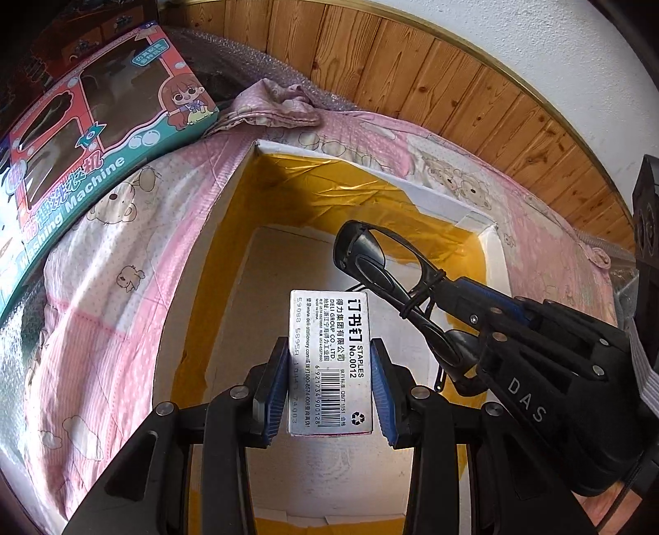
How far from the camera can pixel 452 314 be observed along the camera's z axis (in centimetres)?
13.4

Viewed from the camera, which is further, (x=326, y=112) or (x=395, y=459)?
(x=326, y=112)

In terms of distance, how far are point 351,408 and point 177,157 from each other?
0.324 metres

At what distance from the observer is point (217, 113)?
254mm

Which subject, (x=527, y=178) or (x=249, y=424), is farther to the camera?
(x=527, y=178)

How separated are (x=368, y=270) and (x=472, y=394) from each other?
10.9 centimetres

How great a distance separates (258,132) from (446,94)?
13.26 inches

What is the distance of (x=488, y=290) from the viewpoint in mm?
126

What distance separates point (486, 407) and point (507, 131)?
533 millimetres

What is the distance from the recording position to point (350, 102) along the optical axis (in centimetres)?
39.5

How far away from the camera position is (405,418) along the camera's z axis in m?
0.069

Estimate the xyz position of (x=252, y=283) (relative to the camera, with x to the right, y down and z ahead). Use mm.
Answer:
(-76, 5, 244)

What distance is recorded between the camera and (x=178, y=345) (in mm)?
127

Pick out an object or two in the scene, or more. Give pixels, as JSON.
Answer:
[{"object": "black glasses", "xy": [382, 271]}]

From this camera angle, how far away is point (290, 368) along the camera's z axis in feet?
0.343

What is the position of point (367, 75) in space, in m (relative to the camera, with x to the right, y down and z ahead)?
(0.067, -0.361, 0.339)

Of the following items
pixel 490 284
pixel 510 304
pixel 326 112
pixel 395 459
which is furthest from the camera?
pixel 326 112

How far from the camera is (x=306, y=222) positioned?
251 mm
